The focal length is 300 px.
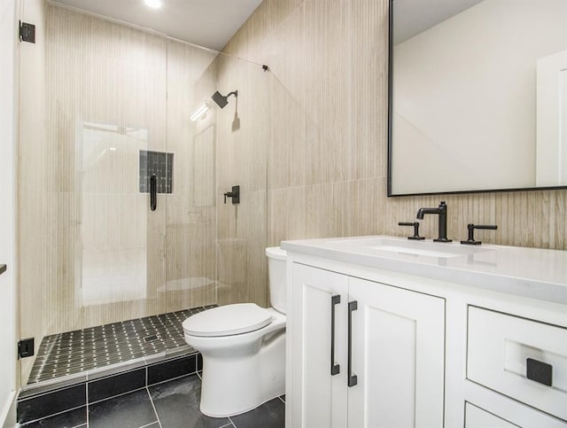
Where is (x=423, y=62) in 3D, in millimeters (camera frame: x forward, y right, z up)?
(1292, 596, 647)

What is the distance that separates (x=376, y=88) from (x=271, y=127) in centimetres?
102

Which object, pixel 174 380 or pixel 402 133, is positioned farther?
pixel 174 380

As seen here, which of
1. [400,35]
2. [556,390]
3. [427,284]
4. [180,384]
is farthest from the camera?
[180,384]

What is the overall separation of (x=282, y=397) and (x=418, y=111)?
5.39 ft

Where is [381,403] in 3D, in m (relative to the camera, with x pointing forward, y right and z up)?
(0.81, 0.26, -0.51)

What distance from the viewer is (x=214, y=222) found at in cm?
295

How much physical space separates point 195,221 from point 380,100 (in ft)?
6.68

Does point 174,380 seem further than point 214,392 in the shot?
Yes

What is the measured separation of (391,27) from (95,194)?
2418 mm

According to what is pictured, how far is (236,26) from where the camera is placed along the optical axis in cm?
277

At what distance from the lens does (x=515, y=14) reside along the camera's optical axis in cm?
101

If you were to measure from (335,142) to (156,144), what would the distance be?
1.77m

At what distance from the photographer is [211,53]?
2.84m

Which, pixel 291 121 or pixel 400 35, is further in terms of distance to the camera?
pixel 291 121

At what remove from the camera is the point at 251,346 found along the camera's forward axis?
5.16 feet

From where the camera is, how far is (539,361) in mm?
532

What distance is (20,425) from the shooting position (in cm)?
145

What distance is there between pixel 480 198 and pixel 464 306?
2.04 ft

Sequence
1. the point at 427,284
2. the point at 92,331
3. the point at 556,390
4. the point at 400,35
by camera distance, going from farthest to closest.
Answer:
the point at 92,331
the point at 400,35
the point at 427,284
the point at 556,390

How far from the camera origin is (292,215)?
2078mm

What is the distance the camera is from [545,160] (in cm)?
94

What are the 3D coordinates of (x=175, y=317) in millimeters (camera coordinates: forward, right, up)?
(2676, -951, -916)
